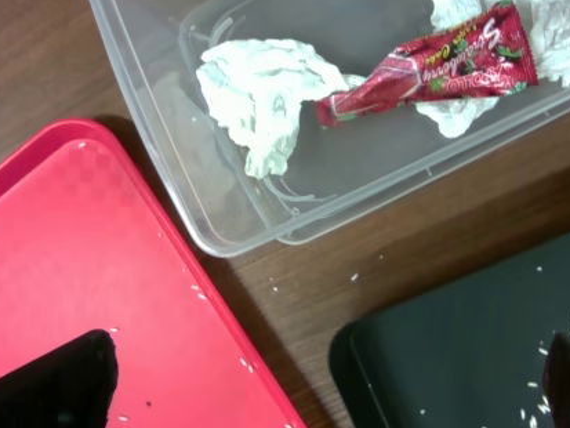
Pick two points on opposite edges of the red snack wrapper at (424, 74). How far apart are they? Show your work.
True span ~ 13.2 cm
Opposite edges: (318, 110), (526, 40)
Span in the image = sqrt((526 - 318)**2 + (110 - 40)**2) = 219 px
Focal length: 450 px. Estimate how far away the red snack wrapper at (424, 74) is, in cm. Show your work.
Distance = focal length * true span / span in the image = 450 * 13.2 / 219 = 27.1 cm
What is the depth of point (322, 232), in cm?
31.2
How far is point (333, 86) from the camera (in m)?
0.293
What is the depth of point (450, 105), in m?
0.284
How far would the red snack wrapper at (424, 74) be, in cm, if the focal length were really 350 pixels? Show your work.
Distance = focal length * true span / span in the image = 350 * 13.2 / 219 = 21.1 cm
